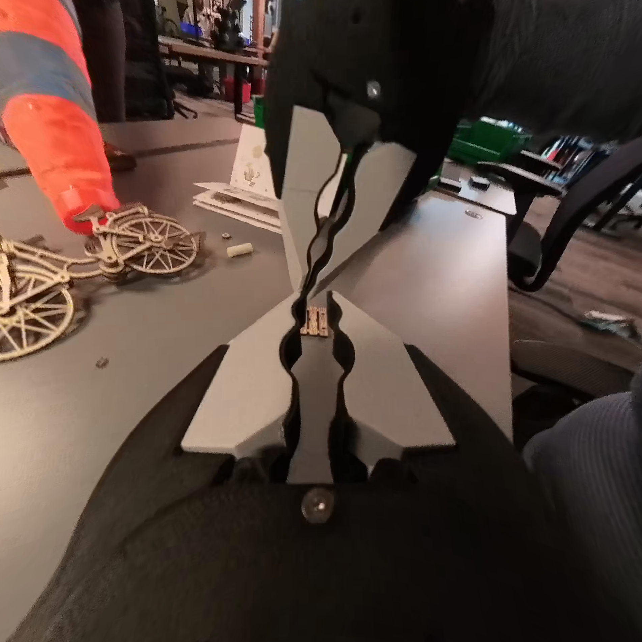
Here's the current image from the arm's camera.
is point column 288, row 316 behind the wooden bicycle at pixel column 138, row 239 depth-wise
no

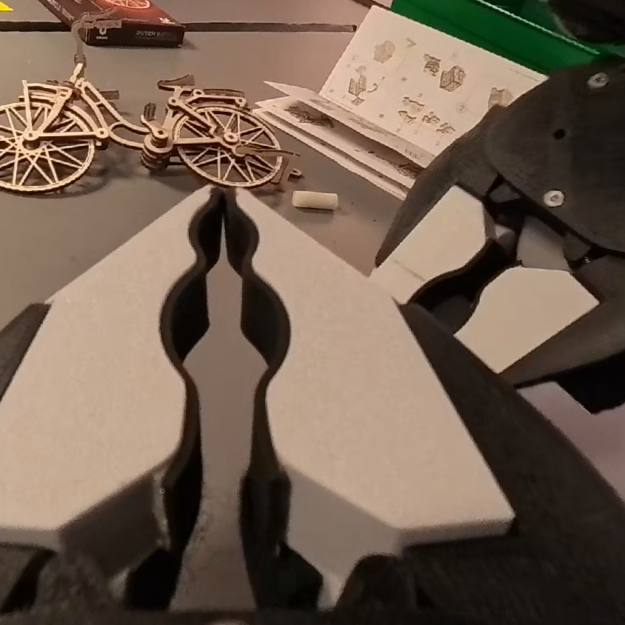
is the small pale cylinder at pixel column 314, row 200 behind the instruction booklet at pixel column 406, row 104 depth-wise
no

